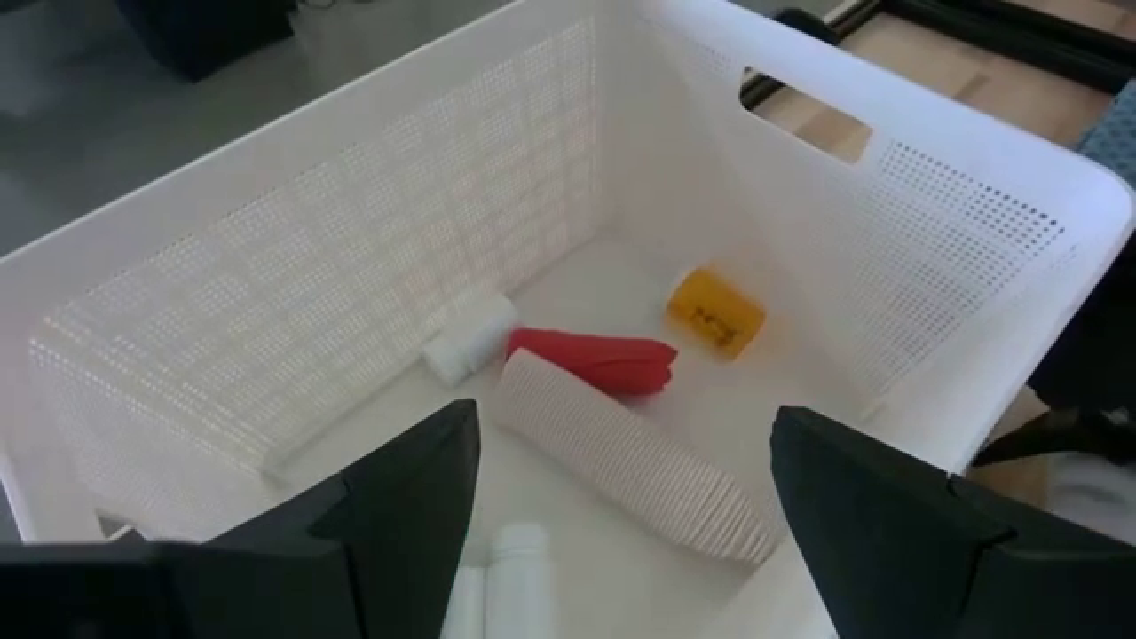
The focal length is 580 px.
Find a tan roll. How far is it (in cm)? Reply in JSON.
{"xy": [620, 471], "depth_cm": 36.8}
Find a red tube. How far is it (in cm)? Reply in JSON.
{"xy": [595, 355], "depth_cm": 38.1}
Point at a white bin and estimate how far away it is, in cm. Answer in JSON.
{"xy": [923, 212], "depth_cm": 28.6}
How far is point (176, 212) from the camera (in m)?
0.249
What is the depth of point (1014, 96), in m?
0.578
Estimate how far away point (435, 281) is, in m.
0.388
